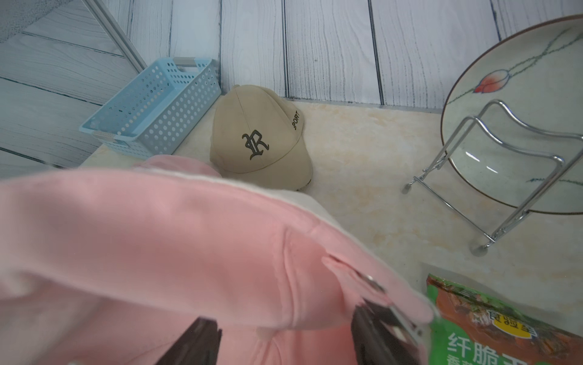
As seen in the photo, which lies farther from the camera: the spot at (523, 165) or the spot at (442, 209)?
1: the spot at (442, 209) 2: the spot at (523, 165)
1: the spot at (442, 209)

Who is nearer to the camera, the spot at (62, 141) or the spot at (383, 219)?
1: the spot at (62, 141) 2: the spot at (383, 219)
2: the spot at (383, 219)

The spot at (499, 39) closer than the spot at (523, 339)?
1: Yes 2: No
2: No

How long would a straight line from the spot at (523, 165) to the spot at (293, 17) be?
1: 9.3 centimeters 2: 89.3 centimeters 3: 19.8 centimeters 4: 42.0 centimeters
4: 42.0 centimeters

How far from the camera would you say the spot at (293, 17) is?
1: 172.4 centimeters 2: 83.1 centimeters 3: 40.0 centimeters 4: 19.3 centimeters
3: 40.0 centimeters

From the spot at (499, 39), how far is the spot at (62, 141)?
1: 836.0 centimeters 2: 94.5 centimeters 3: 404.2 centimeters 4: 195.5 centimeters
2: 94.5 centimeters

